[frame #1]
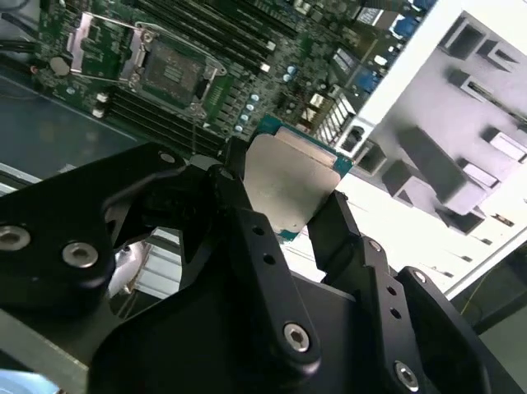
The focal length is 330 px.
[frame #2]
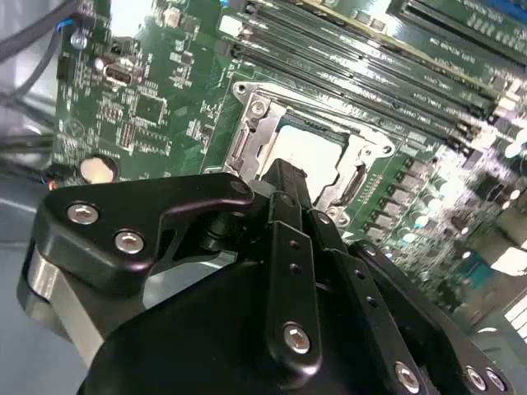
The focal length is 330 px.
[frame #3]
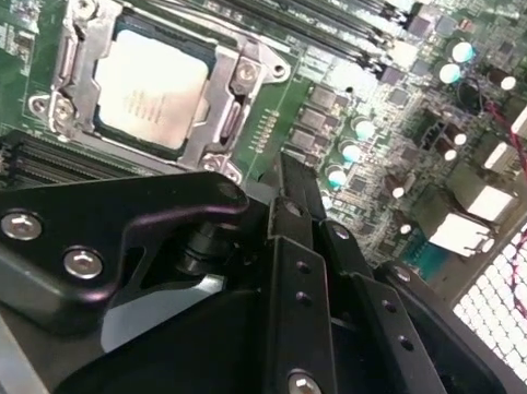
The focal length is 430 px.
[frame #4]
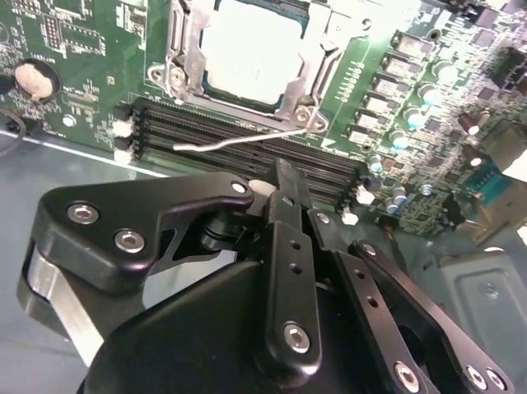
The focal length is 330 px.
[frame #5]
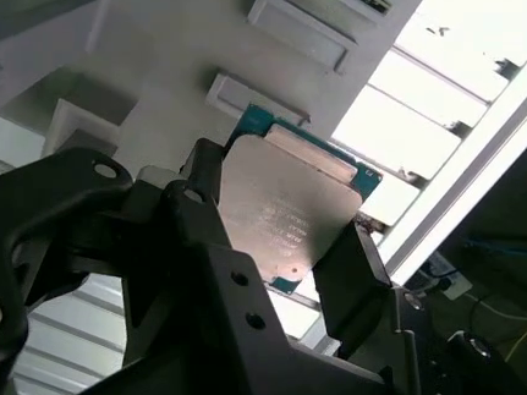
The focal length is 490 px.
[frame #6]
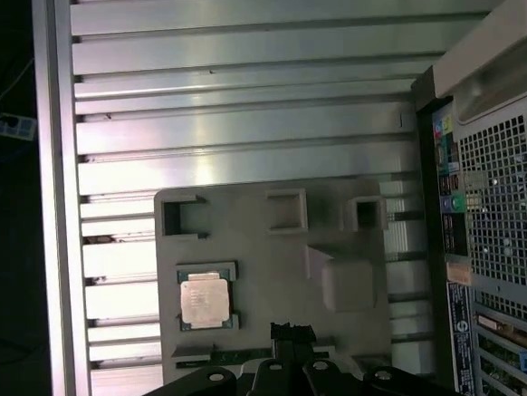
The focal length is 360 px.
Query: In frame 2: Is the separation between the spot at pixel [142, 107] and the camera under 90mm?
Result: no
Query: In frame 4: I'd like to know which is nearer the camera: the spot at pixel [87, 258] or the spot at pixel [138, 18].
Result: Pretty sure it's the spot at pixel [87, 258].
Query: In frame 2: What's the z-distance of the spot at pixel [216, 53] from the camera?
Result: Looks like 174mm.
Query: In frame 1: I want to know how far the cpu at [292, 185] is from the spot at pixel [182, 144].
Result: About 287mm, straight-line.
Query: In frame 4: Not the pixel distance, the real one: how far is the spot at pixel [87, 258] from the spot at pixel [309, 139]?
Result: ~154mm
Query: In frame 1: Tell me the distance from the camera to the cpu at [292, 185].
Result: I'd estimate 143mm.
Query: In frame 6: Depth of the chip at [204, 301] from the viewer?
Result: 322mm or so.
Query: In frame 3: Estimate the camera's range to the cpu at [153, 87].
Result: It's 186mm away.
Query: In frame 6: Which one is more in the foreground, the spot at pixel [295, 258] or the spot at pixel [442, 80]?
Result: Looks like the spot at pixel [442, 80].
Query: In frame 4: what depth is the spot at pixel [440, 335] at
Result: 89mm or so.
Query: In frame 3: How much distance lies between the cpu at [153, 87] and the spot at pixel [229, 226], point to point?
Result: It's about 102mm.
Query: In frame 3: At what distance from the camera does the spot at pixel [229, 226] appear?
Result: It's roughly 108mm from the lens.
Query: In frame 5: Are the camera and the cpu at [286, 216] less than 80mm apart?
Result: no
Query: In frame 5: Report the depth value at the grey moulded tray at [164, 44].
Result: 265mm from the camera.
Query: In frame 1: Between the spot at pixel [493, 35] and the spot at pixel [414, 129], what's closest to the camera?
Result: Going with the spot at pixel [493, 35].
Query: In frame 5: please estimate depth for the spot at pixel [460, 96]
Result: Roughly 284mm.
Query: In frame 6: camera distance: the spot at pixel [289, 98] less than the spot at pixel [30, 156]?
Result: yes
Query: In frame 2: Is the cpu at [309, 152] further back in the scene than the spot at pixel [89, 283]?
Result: yes
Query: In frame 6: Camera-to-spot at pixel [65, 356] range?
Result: It's about 339mm away.
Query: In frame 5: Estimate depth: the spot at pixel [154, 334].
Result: I'd say 90mm.
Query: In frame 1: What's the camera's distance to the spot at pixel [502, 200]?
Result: Looks like 447mm.
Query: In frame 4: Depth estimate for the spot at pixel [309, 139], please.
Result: Approximately 197mm.
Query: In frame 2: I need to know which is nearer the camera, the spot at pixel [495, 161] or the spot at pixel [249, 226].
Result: Pretty sure it's the spot at pixel [249, 226].
